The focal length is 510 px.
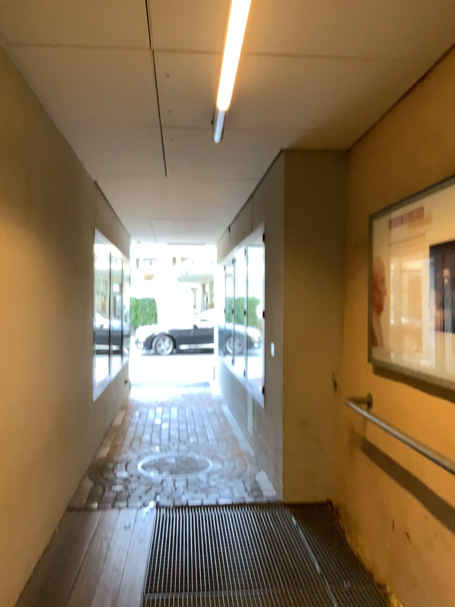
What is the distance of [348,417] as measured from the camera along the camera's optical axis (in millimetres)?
3471

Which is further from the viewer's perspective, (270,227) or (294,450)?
(270,227)

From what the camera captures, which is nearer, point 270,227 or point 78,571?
point 78,571

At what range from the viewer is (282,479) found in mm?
3805

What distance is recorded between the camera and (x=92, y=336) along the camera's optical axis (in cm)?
462

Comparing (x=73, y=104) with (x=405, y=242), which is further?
(x=73, y=104)

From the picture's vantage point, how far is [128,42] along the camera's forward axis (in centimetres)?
219

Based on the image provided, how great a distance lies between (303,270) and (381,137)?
1071 millimetres

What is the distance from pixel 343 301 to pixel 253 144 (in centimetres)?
129

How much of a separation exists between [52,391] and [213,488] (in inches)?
62.2

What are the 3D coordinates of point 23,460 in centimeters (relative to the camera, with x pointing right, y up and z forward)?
(-101, -78, 252)

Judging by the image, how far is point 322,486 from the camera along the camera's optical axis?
374cm

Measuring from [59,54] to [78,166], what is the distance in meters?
1.65

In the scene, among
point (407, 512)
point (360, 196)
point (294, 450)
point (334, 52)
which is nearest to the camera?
point (334, 52)

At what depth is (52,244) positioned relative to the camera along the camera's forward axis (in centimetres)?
306

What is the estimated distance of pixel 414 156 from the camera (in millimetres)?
2613

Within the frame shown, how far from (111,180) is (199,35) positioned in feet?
8.47

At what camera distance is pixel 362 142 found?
3453 mm

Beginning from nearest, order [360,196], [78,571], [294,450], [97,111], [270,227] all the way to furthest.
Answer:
1. [78,571]
2. [97,111]
3. [360,196]
4. [294,450]
5. [270,227]

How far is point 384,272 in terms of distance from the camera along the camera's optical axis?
2.89m

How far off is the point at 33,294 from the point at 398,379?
1.96 meters

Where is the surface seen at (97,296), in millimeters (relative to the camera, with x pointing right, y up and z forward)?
(-1251, 51, 4844)

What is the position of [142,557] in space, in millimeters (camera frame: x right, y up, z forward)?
(-493, -1459, 2906)
